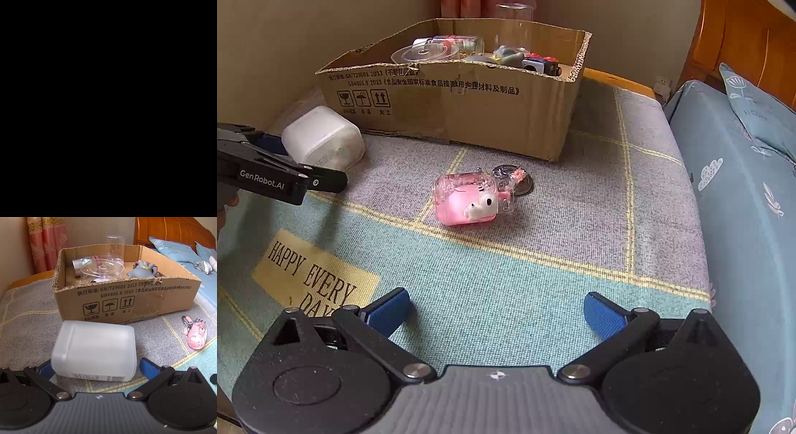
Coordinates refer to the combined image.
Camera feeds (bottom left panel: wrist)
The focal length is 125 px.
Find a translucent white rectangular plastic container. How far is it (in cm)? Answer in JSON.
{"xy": [95, 350], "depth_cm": 11.6}
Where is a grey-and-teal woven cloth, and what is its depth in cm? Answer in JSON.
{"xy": [22, 330], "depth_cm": 17.9}
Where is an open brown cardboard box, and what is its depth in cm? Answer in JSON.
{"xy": [126, 300], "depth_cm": 15.3}
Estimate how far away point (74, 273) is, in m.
0.25
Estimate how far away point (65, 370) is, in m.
0.11
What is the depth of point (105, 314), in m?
0.16
